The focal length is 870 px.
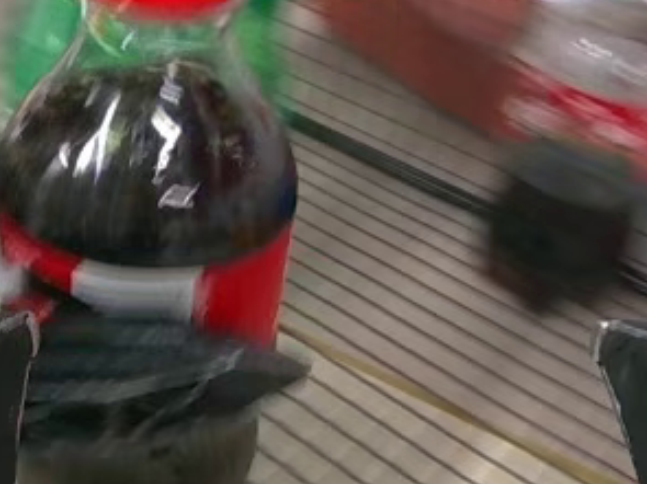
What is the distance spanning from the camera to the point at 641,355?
0.10 m

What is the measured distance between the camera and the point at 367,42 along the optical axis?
0.54 m

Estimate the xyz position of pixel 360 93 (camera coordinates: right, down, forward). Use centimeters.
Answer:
(2.1, -8.7, 51.5)

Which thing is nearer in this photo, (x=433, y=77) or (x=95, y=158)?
(x=95, y=158)

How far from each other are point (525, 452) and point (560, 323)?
0.08 meters

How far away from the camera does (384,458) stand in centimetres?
29.8

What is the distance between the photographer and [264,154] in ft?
0.62

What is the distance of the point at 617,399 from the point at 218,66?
109mm

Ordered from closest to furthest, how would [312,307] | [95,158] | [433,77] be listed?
[95,158] < [312,307] < [433,77]

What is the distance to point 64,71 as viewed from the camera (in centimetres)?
17.9

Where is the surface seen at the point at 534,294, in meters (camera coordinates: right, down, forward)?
(0.087, 0.022, 0.369)

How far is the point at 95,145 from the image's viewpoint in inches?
6.74

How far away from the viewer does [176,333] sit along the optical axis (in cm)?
17.9

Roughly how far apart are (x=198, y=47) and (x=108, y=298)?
55 mm

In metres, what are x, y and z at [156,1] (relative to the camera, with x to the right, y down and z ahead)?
(-0.032, -0.046, 0.164)

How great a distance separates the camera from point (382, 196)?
0.43m

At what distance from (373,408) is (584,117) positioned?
13.3cm

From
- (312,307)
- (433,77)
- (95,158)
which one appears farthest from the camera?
(433,77)

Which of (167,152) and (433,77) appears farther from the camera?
(433,77)

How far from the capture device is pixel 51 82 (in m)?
0.18

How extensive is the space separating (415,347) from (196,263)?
18.1 centimetres

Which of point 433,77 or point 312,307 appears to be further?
point 433,77

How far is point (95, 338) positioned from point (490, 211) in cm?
22.6
